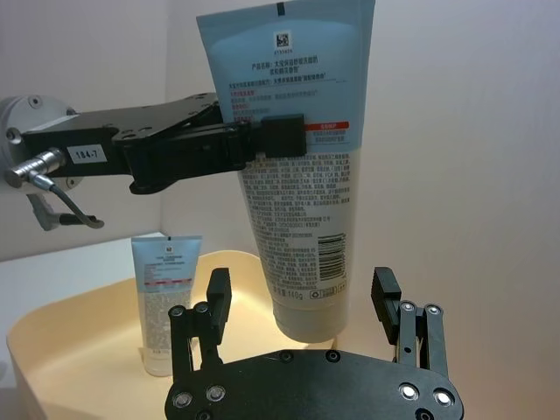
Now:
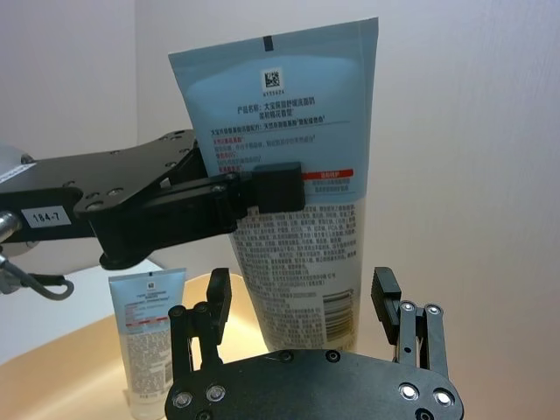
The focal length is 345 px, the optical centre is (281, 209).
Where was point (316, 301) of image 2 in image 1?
[311, 241]
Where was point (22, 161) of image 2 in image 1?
[67, 113]
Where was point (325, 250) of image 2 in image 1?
[322, 195]
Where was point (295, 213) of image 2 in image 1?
[297, 160]
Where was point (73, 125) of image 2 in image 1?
[105, 104]
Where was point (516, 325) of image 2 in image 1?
[514, 309]
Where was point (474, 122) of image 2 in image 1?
[485, 110]
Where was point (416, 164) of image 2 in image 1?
[426, 150]
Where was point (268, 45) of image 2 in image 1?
[280, 11]
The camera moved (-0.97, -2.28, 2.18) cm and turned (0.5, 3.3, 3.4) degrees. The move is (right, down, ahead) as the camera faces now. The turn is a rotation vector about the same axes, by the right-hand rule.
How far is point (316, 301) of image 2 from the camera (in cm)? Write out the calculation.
In image 1: (311, 241)
Lens distortion: small
Without the rotation = (311, 241) rotated by (-0.5, -3.3, -3.4) degrees = (293, 243)
Shift in y = 243 - 301 = -58 px
Pixels from centre = 243 - 209 = 34 px
Depth = (focal length * move down - pixels from centre * move ahead) / shift = (345 * (-2.28) - 34 * 2.18) / (-58) = (-786.6 - 74.12) / (-58) = -860.72 / (-58) = 14.8 cm
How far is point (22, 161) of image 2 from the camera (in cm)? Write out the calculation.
In image 1: (67, 113)
Lens distortion: small
Without the rotation = (67, 113) rotated by (-0.5, -3.3, -3.4) degrees = (33, 126)
Shift in y = 126 - 161 = -35 px
Pixels from centre = 126 - 209 = -83 px
Depth = (focal length * move down - pixels from centre * move ahead) / shift = (345 * (-2.28) - (-83) * 2.18) / (-35) = (-786.6 - (-180.94)) / (-35) = -605.66 / (-35) = 17.3 cm
